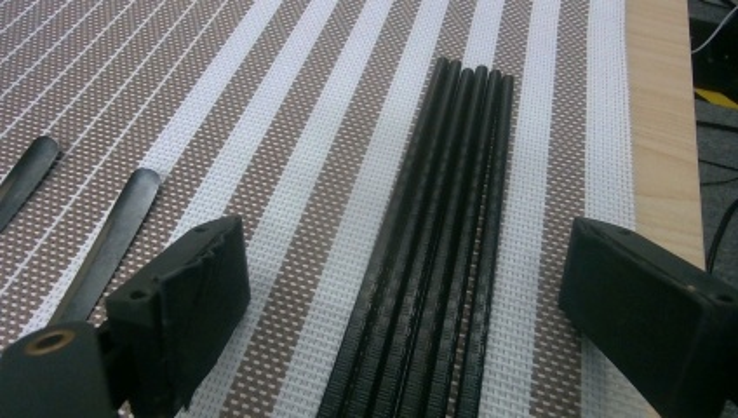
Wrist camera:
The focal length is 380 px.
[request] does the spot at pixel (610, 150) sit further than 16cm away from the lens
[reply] no
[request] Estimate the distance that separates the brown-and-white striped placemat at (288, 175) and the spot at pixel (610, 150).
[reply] roughly 10.5cm
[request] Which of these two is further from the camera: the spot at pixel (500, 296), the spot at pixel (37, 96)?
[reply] I'd go with the spot at pixel (37, 96).
